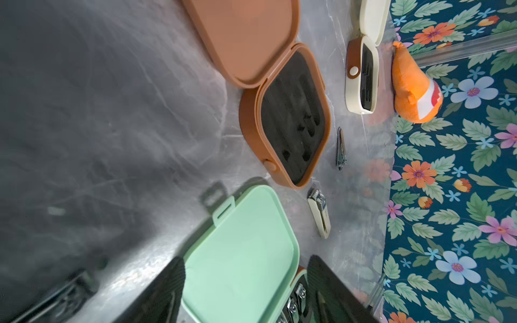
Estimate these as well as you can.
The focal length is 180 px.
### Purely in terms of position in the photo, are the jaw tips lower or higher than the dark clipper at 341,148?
In the photo, the jaw tips appear lower than the dark clipper at 341,148.

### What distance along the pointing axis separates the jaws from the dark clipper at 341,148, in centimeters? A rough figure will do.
20 cm forward.

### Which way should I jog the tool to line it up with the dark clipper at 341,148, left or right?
Hmm, right.

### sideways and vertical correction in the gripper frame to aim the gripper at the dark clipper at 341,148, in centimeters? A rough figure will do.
Move 14 cm right and 2 cm down.

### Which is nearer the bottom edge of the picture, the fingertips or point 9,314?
Point 9,314 is closer to the bottom edge than the fingertips.

